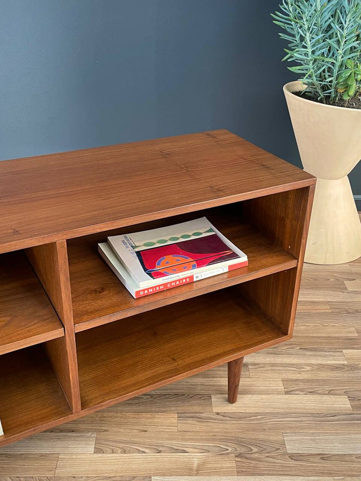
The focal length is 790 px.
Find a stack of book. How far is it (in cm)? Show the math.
Pixel: (170, 257)
Edges: (106, 263), (241, 251)
Size in pixels = √((241 − 106)² + (263 − 251)²) = 136 px
Actual size ≈ 30.0 cm
Depth = focal length × actual size / size in pixels = 790 × 30.0 / 136 = 174.3 cm
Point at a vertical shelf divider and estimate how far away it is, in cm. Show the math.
Pixel: (62, 304)
Edges: (49, 244), (74, 412)
Size in pixels = √((74 − 49)² + (412 − 244)²) = 170 px
Actual size ≈ 34.6 cm
Depth = focal length × actual size / size in pixels = 790 × 34.6 / 170 = 160.8 cm
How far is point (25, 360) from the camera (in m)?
1.844
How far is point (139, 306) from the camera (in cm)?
164.0
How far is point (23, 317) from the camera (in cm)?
160.4
